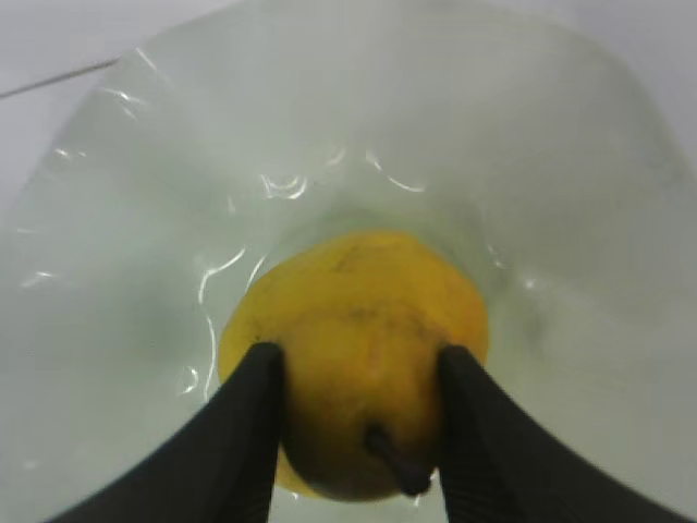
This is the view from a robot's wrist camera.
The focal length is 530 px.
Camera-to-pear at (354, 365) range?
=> 98mm
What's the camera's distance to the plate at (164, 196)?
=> 192mm
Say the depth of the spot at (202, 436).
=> 82mm
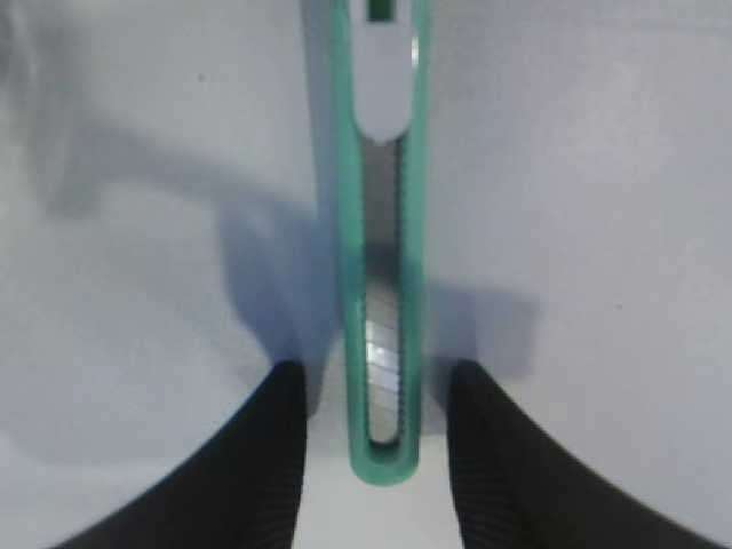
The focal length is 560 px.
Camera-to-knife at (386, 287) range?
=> 103mm
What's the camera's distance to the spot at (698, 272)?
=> 111mm
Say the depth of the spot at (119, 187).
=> 100mm
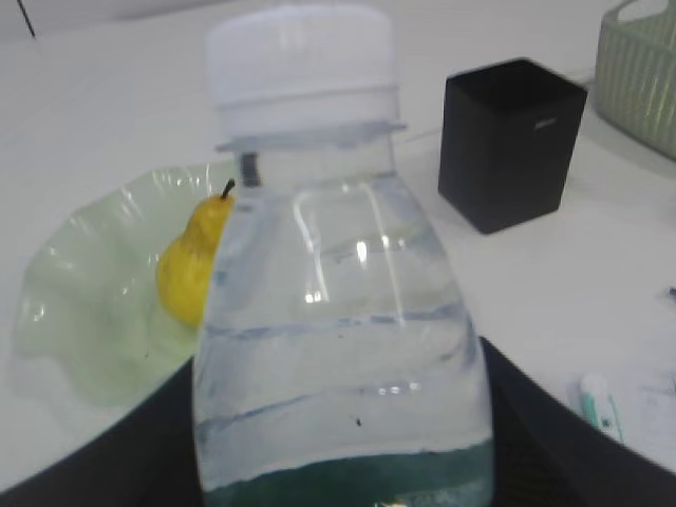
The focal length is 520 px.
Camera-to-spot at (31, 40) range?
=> 838mm
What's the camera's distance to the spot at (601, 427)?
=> 273mm
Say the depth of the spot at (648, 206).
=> 425mm
